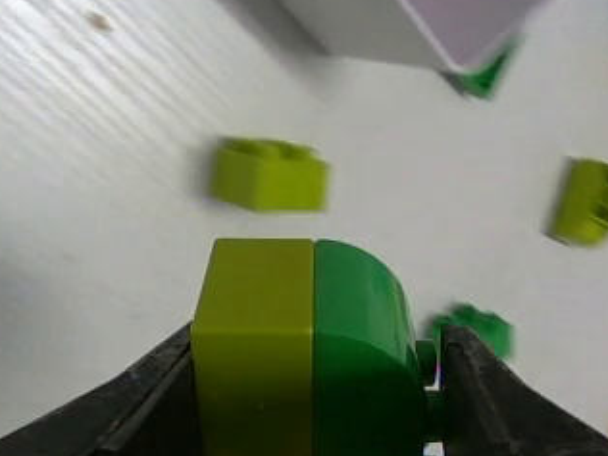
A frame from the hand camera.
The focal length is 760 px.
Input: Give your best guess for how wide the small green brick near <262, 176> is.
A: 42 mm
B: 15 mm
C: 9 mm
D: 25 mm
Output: D
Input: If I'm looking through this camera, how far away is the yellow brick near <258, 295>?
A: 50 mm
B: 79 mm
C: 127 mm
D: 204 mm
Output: C
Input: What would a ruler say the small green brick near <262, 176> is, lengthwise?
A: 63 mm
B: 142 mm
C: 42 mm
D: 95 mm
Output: C
